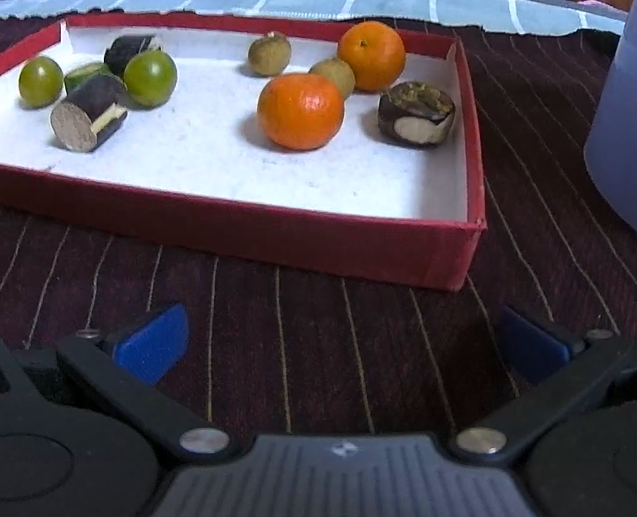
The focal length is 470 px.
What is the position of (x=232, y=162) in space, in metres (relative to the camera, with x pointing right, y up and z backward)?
(-0.043, 0.046, -0.225)

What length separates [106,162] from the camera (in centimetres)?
22.6

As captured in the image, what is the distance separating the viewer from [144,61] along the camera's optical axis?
249mm

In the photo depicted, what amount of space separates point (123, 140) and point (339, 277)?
15.1cm

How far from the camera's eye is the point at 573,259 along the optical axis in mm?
178

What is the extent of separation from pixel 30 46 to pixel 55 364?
322 millimetres

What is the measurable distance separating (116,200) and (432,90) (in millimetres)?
165

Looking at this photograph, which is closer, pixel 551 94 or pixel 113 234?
pixel 113 234

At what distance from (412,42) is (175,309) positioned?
0.793 feet

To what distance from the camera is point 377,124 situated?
250 mm

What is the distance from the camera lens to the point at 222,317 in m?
0.164

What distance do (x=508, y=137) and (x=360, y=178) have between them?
0.098 metres

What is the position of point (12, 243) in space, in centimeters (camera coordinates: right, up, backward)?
(-14.0, 0.2, -18.3)

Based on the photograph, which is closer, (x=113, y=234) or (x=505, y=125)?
(x=113, y=234)

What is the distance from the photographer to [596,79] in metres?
0.314

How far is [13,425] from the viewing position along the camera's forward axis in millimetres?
56

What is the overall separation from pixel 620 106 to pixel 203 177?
0.695ft

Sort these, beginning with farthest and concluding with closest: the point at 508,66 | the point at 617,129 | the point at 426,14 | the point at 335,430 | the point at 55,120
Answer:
the point at 426,14, the point at 508,66, the point at 55,120, the point at 617,129, the point at 335,430

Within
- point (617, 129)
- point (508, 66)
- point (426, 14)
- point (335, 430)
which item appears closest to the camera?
point (335, 430)

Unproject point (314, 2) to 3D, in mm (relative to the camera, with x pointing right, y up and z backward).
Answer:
(-7, 262, -435)

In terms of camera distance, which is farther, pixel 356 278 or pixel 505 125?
pixel 505 125

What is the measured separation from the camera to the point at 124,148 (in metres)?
0.236

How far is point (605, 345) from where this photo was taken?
0.263 ft
